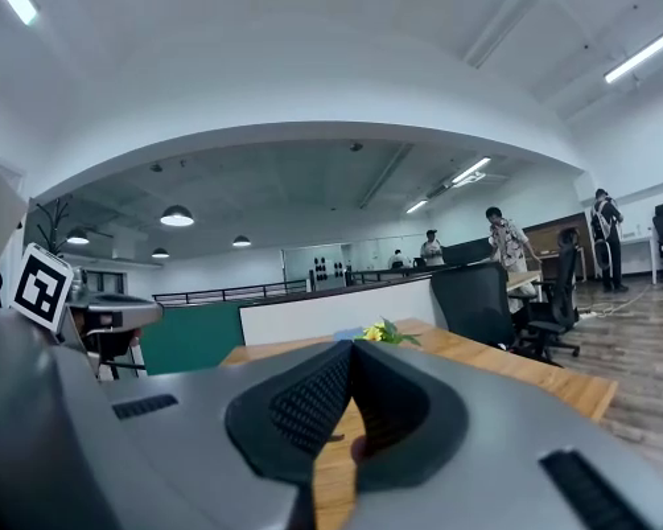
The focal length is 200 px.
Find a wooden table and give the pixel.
[519, 373]
